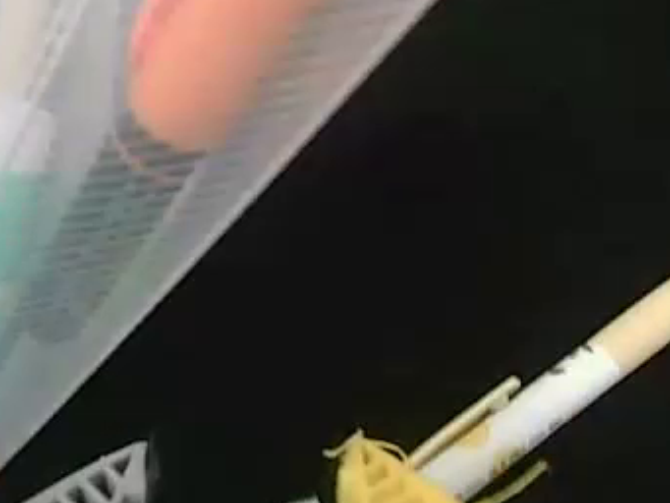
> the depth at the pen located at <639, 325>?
The z-distance from the camera to the pen located at <639, 325> is 0.226 meters.
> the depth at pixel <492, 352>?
The z-distance from the camera to pixel <492, 352> is 0.221 meters.
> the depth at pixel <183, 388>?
The z-distance from the camera to pixel <183, 388> is 0.211 meters.
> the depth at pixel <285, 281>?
The z-distance from the camera to pixel <285, 281> is 0.224 meters.
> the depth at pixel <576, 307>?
The z-distance from the camera to pixel <576, 307> is 0.226 meters.
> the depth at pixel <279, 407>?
The z-distance from the camera to pixel <279, 407> is 0.212 meters.
